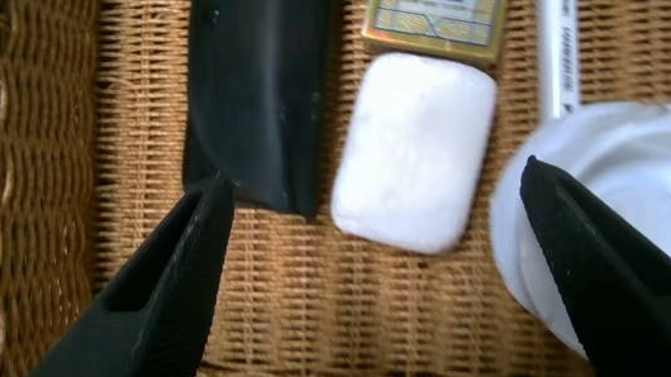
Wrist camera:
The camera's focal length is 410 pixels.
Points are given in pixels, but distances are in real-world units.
Judging from the image, how far is the spot at column 627, row 41 from the spot at column 634, row 248? Round it. 16 cm
the depth at the spot at column 627, row 41? Round it. 19 cm
How far off is the spot at column 334, row 256 from whoever took this picture? Round it. 21 cm
